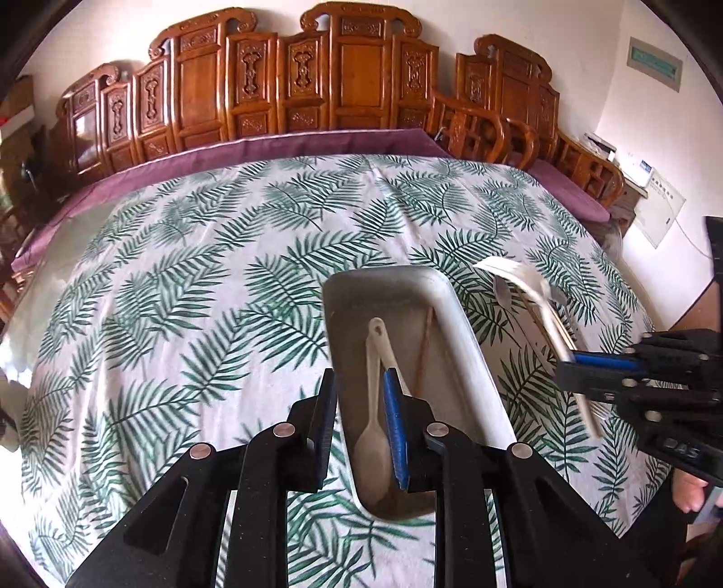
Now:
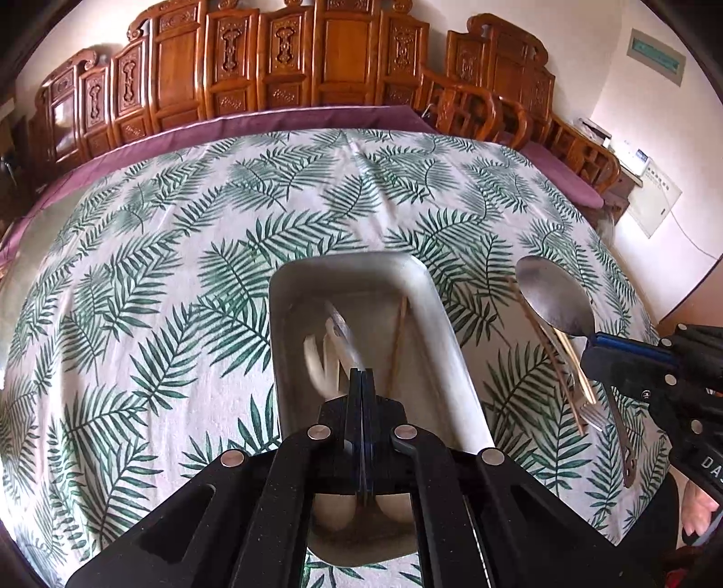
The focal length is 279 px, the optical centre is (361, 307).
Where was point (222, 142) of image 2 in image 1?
[253, 164]
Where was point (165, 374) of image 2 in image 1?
[218, 370]
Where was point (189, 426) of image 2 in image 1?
[242, 415]
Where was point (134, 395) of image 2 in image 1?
[186, 388]
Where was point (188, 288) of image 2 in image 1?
[236, 295]
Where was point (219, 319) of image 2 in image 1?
[268, 322]
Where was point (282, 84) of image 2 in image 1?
[301, 108]
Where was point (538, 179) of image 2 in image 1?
[545, 198]
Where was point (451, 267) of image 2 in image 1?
[467, 280]
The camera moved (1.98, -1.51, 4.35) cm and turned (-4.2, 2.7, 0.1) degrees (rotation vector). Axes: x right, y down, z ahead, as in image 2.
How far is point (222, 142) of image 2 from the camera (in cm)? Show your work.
Match in image 1: (253, 164)
Lens distortion: too large to triangulate
Depth by eye ≈ 42.6 cm
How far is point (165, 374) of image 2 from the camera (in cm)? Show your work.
Match in image 1: (218, 370)
Lens distortion: too large to triangulate
Depth by eye ≈ 19.3 cm
